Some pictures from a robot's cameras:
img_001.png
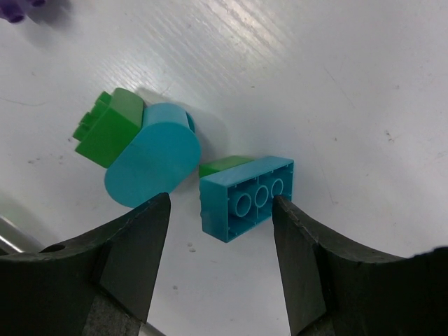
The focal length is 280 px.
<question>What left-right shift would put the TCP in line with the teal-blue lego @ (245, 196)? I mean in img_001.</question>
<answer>Right 0.5in</answer>
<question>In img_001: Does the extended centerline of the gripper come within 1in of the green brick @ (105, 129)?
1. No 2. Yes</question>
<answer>1.</answer>
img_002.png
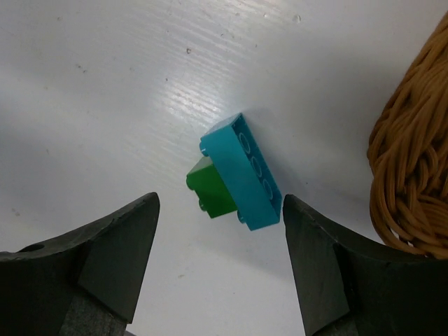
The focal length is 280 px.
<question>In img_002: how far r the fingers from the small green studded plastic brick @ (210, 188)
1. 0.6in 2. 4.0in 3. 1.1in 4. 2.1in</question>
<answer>1.</answer>
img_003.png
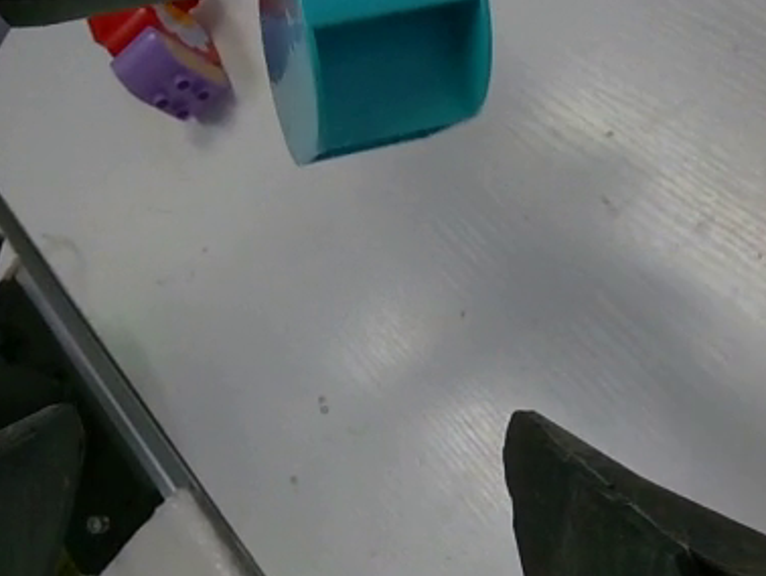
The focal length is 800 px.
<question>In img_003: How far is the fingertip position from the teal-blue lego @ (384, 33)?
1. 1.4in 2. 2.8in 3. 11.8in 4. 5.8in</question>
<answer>2.</answer>
